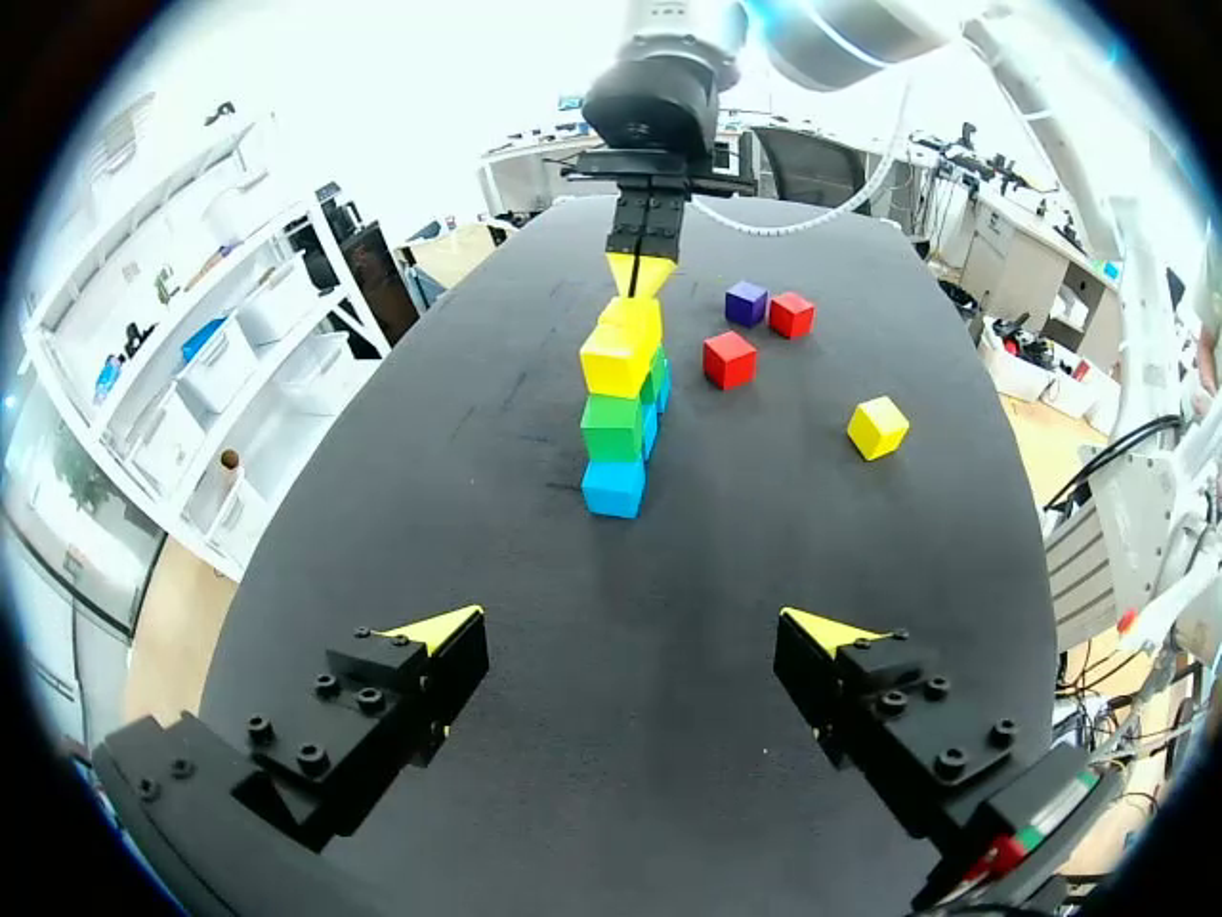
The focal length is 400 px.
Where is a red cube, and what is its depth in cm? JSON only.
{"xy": [728, 354], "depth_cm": 29.0}
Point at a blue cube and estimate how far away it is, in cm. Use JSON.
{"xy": [613, 486], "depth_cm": 22.9}
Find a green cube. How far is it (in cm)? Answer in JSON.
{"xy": [613, 421], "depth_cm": 21.8}
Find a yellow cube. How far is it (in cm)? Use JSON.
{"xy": [875, 428], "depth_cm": 23.5}
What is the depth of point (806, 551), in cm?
22.2
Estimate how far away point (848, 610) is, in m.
0.196
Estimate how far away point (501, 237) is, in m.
1.087
